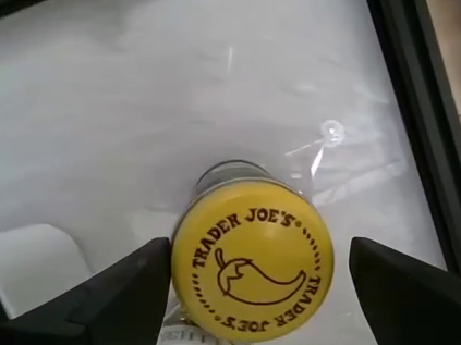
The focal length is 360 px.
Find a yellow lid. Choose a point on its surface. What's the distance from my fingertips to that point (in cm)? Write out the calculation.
Where the fingertips would meet: at (264, 252), depth: about 10.9 cm
Yellow lid: at (252, 262), depth: about 10.4 cm
Forward = object depth - fingertip depth = 10.4 - 10.9 = -0.5 cm
Right of the fingertips: about -0.4 cm
Down from the fingertips: about 0.2 cm
Total distance = sqrt(forward^2 + right^2 + down^2) = sqrt((-0.5)^2 + (-0.4)^2 + 0.2^2) = 0.7 cm
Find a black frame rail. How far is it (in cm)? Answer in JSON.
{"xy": [400, 12], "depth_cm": 19.1}
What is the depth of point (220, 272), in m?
0.104
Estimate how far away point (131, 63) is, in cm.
19.9
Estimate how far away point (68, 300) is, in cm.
6.6
